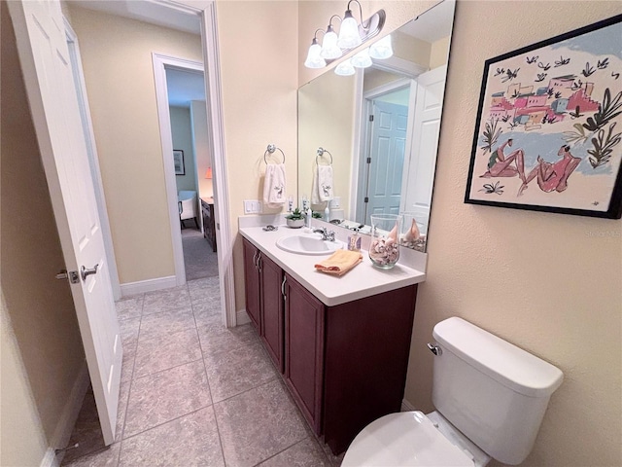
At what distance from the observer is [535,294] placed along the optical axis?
85 cm

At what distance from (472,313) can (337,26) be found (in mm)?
1739

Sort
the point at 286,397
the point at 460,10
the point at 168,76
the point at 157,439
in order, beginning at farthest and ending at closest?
the point at 168,76 → the point at 286,397 → the point at 157,439 → the point at 460,10

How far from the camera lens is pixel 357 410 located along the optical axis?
47.8 inches

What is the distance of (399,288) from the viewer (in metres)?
1.18

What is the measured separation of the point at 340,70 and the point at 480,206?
125 centimetres

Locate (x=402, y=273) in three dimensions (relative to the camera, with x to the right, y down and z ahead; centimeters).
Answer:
(43, 19, 121)

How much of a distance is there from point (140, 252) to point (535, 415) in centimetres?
309

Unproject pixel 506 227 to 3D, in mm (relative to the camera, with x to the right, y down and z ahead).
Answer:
(677, -22, 902)

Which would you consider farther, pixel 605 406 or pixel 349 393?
pixel 349 393

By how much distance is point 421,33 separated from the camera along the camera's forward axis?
1.12m

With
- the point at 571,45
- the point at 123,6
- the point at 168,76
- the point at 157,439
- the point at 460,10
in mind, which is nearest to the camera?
the point at 571,45

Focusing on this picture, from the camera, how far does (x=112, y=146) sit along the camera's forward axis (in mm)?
2389

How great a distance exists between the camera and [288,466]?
116 cm

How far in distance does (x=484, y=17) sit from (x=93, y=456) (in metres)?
2.39

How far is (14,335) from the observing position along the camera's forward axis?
3.18 feet

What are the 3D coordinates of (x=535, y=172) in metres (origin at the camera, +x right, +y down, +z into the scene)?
(0.70, -0.19, 0.81)

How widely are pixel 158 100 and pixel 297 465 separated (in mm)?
2980

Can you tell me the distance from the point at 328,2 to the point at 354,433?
2.41m

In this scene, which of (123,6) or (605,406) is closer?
(605,406)

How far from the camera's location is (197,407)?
1441 mm

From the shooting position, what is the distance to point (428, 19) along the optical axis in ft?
3.51

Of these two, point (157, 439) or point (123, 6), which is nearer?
point (157, 439)
